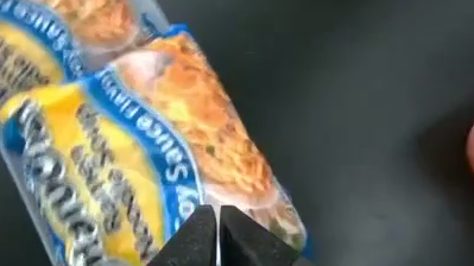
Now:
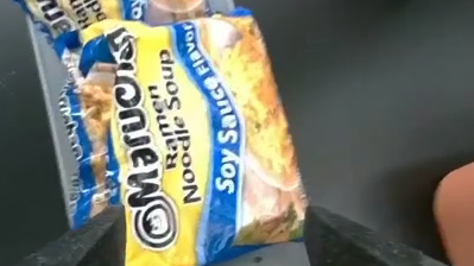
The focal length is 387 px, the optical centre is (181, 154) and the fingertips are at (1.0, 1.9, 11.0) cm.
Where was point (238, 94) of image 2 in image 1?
[178, 122]
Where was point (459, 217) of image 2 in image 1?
out of view
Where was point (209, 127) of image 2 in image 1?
[152, 170]
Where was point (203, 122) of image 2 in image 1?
[143, 167]
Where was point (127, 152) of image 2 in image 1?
[64, 228]
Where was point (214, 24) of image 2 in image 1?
[135, 58]
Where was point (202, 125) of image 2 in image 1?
[142, 170]
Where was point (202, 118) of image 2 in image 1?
[140, 163]
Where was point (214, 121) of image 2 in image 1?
[157, 161]
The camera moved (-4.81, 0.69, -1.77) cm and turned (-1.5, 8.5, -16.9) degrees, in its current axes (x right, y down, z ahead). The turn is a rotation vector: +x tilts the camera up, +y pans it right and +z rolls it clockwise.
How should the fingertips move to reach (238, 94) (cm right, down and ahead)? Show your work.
In image 1: (178, 122)
Lens distortion: small
Without the rotation = (178, 122) rotated by (1.5, -8.5, 16.9) degrees = (132, 104)
Disparity in x = 132 − 238 = -106 px
Pixels from centre = 132 − 181 = -49 px
Depth = (focal length × move right − pixels from centre × move ahead) ÷ disparity = (387 × (-4.81) − (-49) × (-1.77)) ÷ (-106) = (-1861.47 − 86.73) ÷ (-106) = -1948.2 ÷ (-106) = 18.4 cm
Right of the camera = (x − centre x) × depth ÷ focal length = (238 − 181) × 18.4 ÷ 387 = 2.7 cm
Down from the camera = (y − centre y) × depth ÷ focal length = (94 − 154) × 18.4 ÷ 387 = -2.9 cm
Offset = (right, down, depth) − fingertips = (2.7, -2.9, 18.4) − (1.0, 1.9, 11.0) = (1.7, -4.8, 7.4) cm
Between the fingers? no
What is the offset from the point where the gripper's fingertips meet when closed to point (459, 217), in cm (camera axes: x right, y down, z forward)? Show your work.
In image 1: out of view, so can't triangulate
Depth ≈ 24.1 cm
Right of the camera ≈ 17.5 cm
Down from the camera ≈ 4.0 cm
Offset = (right, down, depth) − fingertips = (17.5, 4.0, 24.1) − (1.0, 1.9, 11.0) = (16.5, 2.1, 13.1) cm
Between the fingers? no
